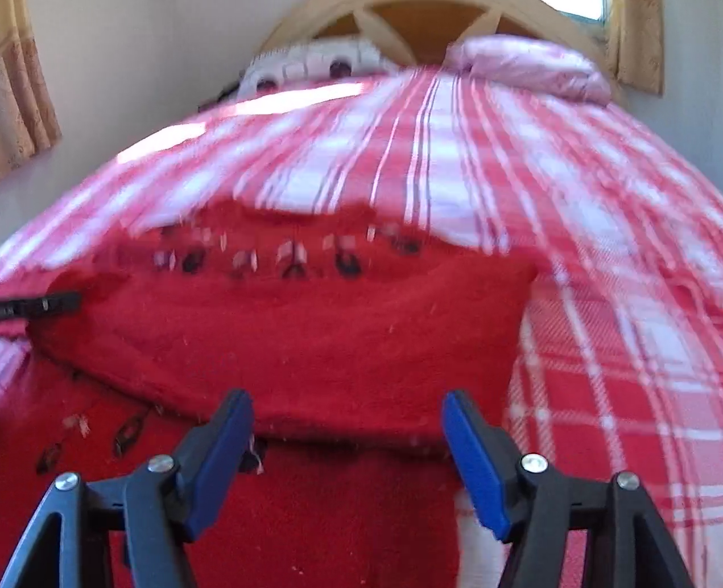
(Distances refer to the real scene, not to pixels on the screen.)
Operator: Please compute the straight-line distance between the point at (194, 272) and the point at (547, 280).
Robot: 27.7cm
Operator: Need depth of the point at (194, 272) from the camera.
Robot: 26.2cm
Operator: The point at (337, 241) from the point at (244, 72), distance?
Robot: 128.6cm
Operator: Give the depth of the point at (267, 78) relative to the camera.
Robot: 106.8cm
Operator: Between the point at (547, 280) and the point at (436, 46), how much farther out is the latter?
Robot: 102.6cm
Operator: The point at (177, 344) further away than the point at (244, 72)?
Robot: no
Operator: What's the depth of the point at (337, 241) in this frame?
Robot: 28.1cm
